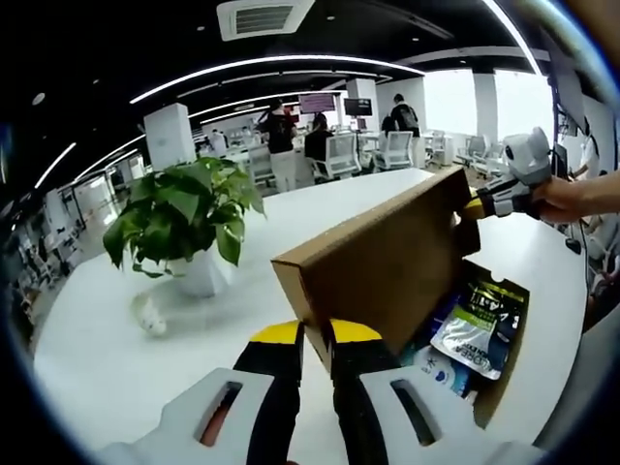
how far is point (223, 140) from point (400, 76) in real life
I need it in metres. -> 5.67 m
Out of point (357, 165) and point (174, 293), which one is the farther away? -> point (357, 165)
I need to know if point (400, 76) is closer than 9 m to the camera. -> yes
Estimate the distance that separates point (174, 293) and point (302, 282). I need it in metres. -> 0.51 m
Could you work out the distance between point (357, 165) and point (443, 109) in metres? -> 3.71 m
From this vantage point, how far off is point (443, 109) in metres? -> 3.94 m
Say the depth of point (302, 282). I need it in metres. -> 0.10 m
